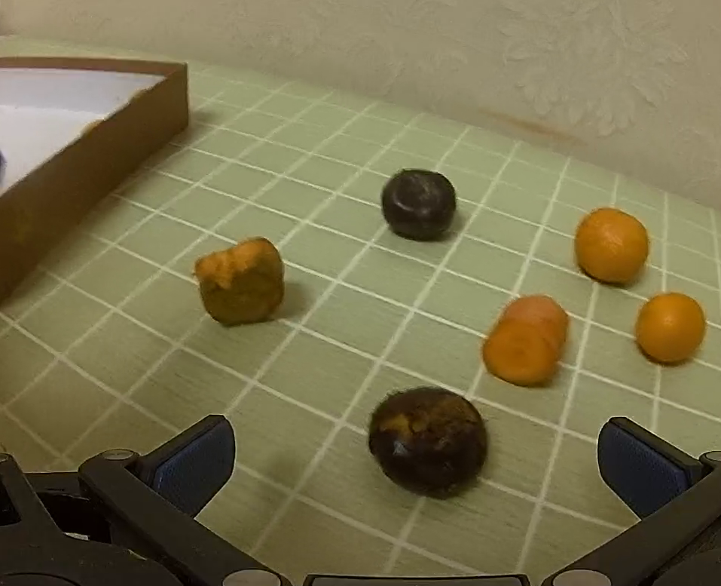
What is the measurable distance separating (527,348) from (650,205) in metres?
0.21

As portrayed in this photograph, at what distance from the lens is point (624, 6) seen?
331 mm

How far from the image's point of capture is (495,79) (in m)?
0.41

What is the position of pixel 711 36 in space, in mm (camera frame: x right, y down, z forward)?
(244, -183, 311)

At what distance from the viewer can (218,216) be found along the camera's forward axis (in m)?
0.30

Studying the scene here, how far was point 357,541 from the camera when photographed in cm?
16.7

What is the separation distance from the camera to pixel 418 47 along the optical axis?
1.385ft

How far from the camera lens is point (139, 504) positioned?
0.08 meters

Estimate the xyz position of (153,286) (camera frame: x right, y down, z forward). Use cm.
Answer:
(-9.8, -0.3, 25.3)

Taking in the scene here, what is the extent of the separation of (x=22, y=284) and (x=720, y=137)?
46.2cm

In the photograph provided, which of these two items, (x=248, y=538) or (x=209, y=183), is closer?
(x=248, y=538)

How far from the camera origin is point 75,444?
0.18 metres

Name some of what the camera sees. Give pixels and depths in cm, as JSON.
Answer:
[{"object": "dark brown fruit", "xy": [427, 442], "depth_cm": 17.3}, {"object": "brown lumpy fruit", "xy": [241, 280], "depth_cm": 21.9}, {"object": "dark round fruit", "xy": [420, 204], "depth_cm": 28.2}]

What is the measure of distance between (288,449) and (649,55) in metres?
0.36

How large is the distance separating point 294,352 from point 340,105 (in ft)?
0.84

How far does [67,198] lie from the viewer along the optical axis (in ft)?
0.89

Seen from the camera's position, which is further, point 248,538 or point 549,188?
point 549,188

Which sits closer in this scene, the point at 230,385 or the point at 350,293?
the point at 230,385
